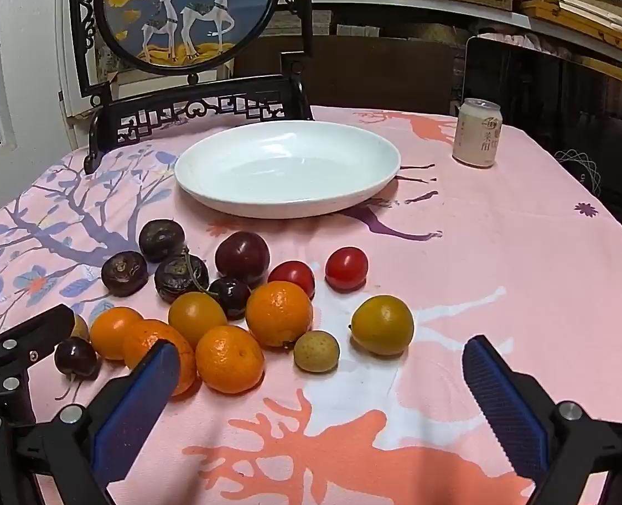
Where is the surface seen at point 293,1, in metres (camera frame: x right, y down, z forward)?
(-0.033, -0.413, 0.450)

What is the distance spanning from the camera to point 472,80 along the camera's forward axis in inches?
37.27

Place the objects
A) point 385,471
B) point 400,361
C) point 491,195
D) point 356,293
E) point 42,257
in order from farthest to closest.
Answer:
point 491,195, point 42,257, point 356,293, point 400,361, point 385,471

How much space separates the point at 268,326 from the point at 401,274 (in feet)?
0.397

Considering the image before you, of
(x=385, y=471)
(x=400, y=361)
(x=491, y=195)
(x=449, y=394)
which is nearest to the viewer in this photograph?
(x=385, y=471)

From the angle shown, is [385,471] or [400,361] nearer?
[385,471]

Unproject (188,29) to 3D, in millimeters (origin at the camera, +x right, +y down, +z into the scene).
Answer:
(-202, -358, 439)

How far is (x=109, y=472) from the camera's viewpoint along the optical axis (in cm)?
5.8

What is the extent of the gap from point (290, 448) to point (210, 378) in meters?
0.056

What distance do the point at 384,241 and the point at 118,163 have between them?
429 mm

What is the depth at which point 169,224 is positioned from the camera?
0.930 ft

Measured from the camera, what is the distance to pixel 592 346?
0.590 feet

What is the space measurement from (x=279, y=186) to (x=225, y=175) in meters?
0.074

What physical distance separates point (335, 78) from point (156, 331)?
3.905 feet

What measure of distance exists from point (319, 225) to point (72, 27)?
539 millimetres

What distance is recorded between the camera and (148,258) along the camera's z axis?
0.890 feet

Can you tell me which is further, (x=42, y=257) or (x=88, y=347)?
(x=42, y=257)

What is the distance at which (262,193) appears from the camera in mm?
358

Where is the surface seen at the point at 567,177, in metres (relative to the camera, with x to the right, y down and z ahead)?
(0.391, -0.113, 0.403)

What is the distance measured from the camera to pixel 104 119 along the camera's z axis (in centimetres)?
48.1

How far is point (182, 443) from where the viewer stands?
153 mm

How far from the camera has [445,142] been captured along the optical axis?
507 millimetres

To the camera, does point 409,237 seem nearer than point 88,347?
No
